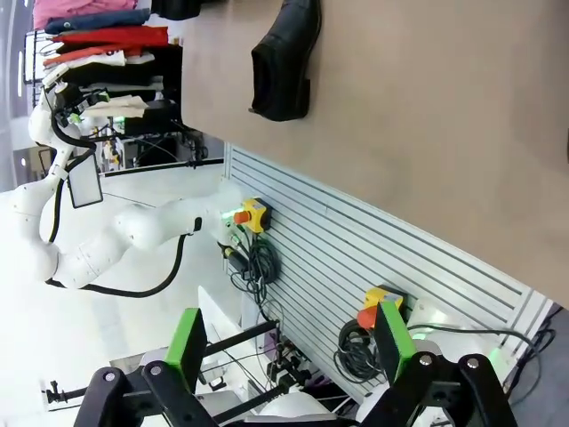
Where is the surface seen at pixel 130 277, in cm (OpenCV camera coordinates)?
(-66.1, 25.0, 126.2)

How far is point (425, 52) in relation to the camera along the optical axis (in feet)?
1.171

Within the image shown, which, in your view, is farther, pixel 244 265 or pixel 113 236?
pixel 244 265

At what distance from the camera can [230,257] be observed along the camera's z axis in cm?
117.8

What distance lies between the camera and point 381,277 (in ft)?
2.200

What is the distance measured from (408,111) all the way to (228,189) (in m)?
0.768

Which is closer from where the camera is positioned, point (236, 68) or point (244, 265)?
point (236, 68)

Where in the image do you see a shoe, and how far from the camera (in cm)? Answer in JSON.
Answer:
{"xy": [284, 58], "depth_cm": 47.2}

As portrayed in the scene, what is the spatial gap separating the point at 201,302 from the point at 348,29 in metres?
1.221

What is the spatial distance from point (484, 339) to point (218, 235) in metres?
0.828

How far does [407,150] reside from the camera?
41.9cm

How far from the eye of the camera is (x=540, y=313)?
39.7 cm

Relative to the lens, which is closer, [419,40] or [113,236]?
[419,40]

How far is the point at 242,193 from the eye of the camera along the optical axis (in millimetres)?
1061

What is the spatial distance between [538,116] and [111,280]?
1439mm

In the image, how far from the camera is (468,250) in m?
0.374

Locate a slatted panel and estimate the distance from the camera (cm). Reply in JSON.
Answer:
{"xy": [356, 258], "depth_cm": 72.5}

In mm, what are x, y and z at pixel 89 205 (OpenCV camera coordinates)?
(-743, -51, 1077)

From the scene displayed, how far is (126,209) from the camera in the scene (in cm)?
86.5
